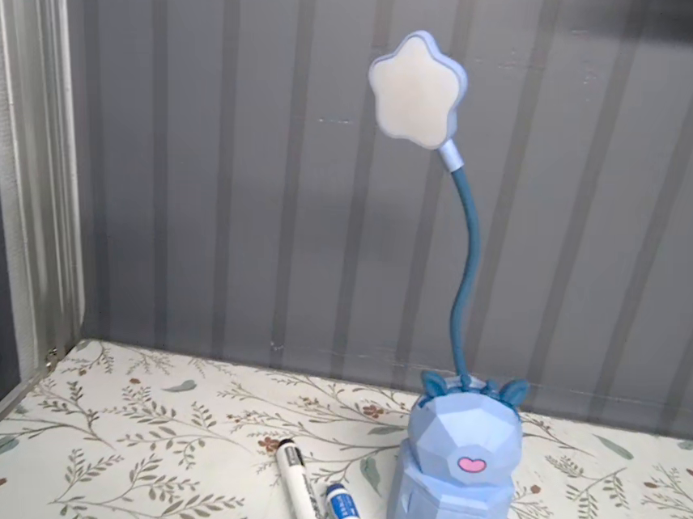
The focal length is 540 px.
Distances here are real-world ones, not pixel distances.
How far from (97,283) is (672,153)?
0.466m

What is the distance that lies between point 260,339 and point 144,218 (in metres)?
0.143

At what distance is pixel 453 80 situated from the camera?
10.27 inches

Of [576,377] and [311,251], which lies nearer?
[311,251]

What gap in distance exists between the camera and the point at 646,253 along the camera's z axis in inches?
17.70

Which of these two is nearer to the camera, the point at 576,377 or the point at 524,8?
the point at 524,8

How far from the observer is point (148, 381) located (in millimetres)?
407

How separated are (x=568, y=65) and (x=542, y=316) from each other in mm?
182

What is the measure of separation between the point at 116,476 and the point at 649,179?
16.47 inches

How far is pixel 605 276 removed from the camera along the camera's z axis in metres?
0.457

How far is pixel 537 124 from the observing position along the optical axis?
421mm

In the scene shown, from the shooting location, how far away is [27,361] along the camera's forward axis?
1.406 feet

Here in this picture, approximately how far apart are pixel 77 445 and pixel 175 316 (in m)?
0.159

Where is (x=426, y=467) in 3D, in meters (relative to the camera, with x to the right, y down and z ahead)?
(0.039, 0.100, 0.281)

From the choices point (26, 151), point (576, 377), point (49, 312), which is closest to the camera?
point (26, 151)

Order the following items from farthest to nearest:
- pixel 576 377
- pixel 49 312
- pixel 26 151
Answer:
1. pixel 576 377
2. pixel 49 312
3. pixel 26 151

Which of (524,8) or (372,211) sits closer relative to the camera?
(524,8)

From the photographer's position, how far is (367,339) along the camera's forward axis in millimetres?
484

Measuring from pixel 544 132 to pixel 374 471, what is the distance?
25.8 centimetres

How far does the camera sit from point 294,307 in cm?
47.5

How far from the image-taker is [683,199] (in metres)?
0.435

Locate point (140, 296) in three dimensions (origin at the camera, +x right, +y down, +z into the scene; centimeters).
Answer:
(-18.8, 3.2, 47.1)

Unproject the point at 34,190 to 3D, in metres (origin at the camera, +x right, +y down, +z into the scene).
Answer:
(-0.248, -0.051, 0.404)
